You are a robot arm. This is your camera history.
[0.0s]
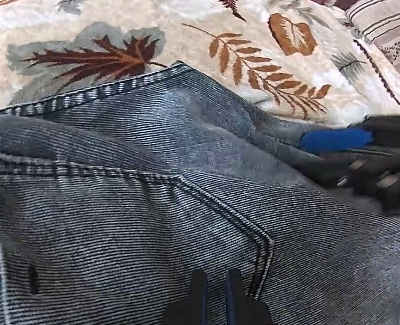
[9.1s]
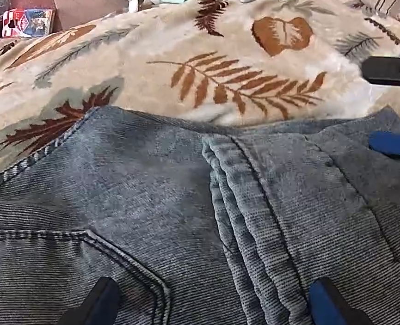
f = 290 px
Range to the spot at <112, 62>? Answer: That's 31.5 centimetres.
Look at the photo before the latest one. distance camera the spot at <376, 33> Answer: It's about 61.5 centimetres away.
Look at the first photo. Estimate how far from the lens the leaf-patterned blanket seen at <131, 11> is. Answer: It's roughly 28.4 centimetres from the lens.
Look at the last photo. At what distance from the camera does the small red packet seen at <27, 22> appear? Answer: Estimated at 44.5 centimetres.
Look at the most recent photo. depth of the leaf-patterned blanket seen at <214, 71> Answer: 29.1 centimetres from the camera.
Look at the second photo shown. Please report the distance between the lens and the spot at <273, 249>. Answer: Somewhere near 11.7 centimetres.
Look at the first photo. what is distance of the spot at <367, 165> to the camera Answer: The depth is 14.2 centimetres.
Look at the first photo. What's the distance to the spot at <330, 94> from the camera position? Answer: Looks like 32.4 centimetres.
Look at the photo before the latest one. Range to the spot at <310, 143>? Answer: Estimated at 22.5 centimetres.
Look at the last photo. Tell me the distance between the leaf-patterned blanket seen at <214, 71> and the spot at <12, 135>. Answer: Close to 21.2 centimetres.
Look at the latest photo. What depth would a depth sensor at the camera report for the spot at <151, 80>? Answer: I'd say 27.9 centimetres.
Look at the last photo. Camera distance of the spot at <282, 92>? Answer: I'd estimate 26.2 centimetres.
